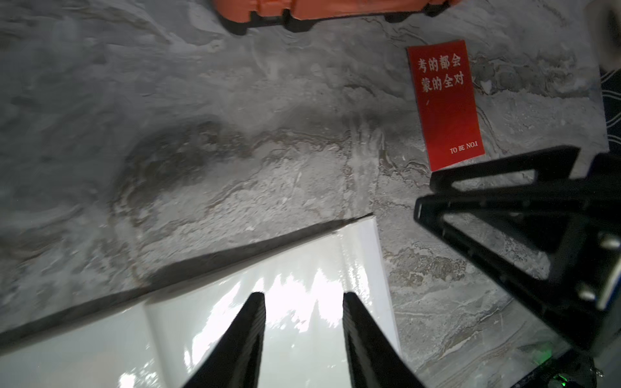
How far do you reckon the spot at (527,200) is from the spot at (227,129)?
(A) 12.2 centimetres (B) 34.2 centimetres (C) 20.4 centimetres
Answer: C
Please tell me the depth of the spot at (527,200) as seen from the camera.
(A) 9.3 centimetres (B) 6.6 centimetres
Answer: A
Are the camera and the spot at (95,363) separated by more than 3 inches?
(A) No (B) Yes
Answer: B
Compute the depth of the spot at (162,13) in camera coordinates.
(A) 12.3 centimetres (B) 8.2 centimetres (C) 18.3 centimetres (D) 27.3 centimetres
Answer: C
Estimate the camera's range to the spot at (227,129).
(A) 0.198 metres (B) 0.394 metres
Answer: A
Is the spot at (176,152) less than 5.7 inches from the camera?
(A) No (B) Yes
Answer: A
